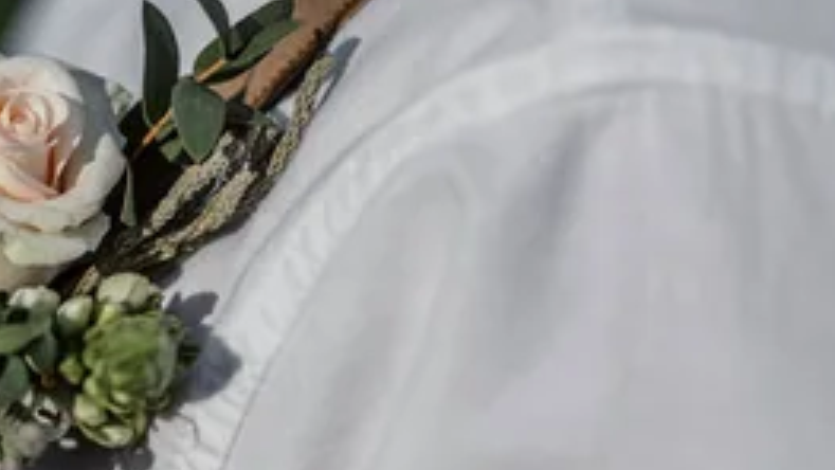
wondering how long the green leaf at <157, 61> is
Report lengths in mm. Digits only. 19
